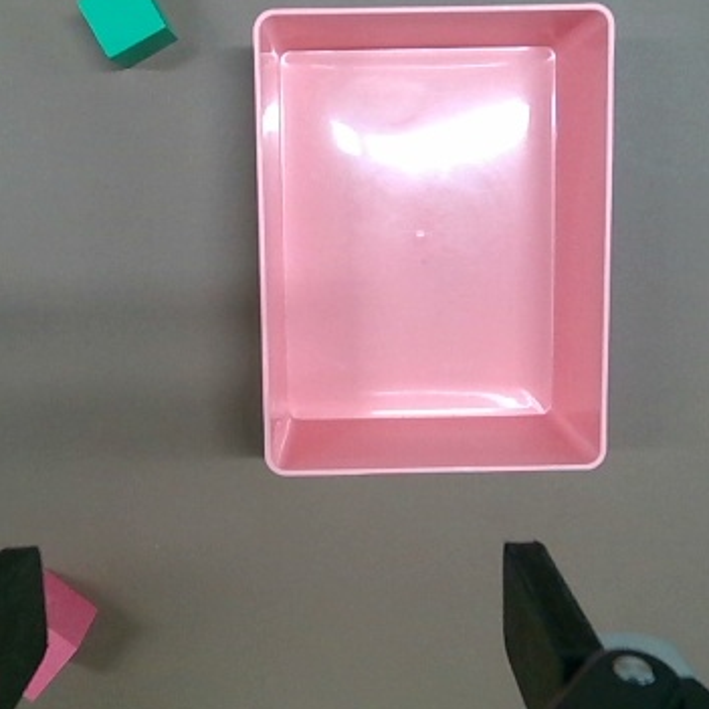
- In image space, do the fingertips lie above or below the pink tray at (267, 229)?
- The fingertips appear below the pink tray at (267, 229) in the shot.
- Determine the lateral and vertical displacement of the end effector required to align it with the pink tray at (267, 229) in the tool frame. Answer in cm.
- It's 2.9cm to the left and 4.2cm up.
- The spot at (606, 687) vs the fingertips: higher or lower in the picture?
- In the picture, the spot at (606, 687) appears lower than the fingertips.
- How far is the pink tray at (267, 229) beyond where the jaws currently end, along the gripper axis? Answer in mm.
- Estimated 430mm.
